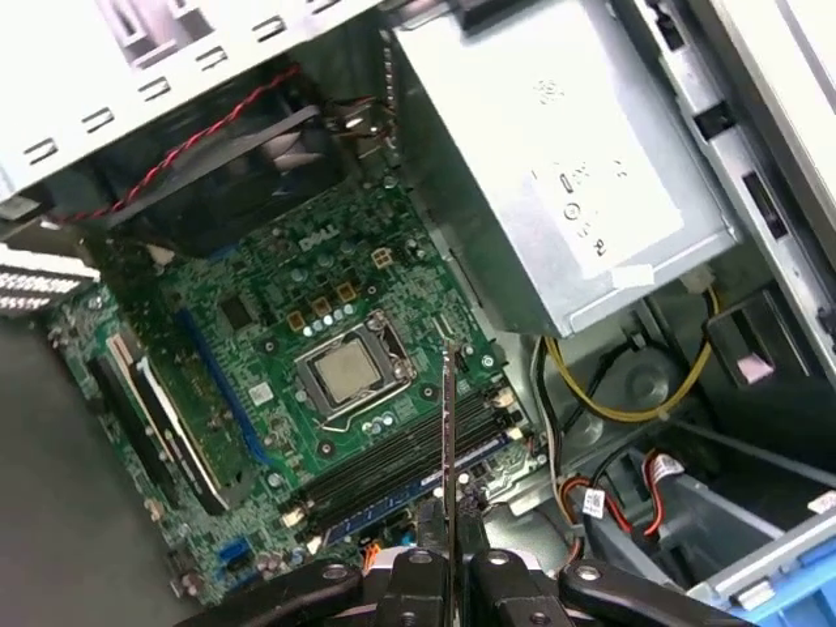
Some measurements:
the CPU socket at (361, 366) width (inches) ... 2.7
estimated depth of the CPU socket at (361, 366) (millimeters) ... 328
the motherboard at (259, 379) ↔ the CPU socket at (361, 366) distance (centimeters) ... 6.7
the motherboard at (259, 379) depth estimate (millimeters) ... 333
